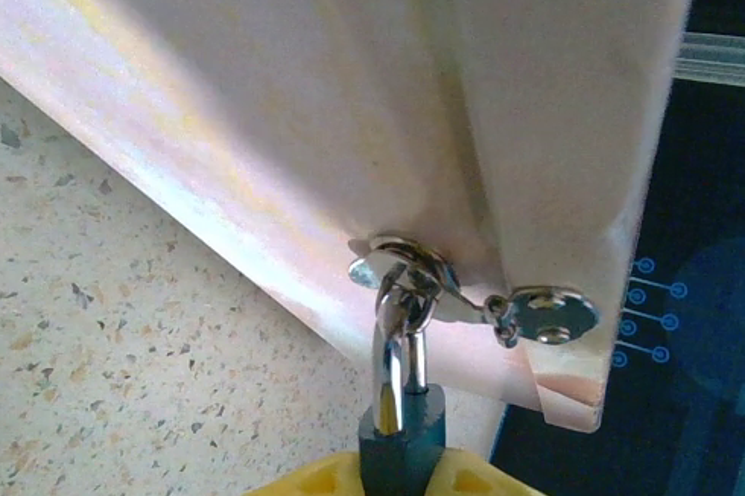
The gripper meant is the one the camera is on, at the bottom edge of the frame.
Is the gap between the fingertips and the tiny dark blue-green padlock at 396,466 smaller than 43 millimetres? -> yes
